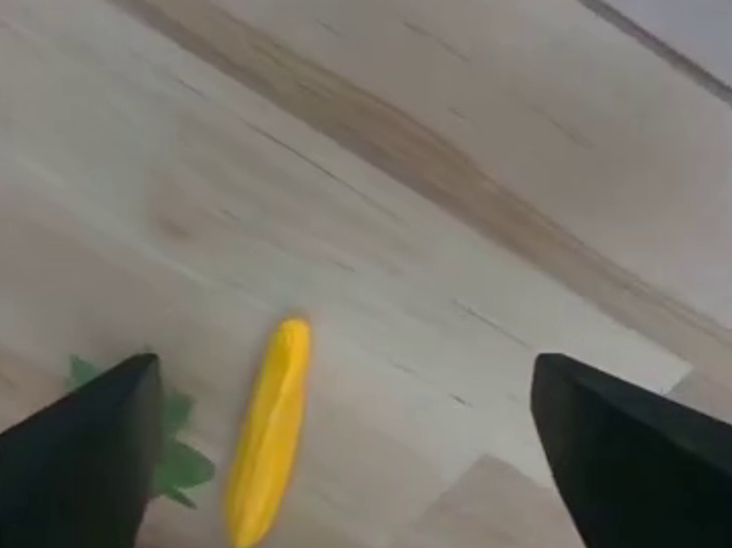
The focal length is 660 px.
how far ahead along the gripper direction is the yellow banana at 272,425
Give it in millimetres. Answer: It's 34 millimetres.
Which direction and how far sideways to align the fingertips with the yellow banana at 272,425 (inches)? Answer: For the yellow banana at 272,425: 0.7 inches left.
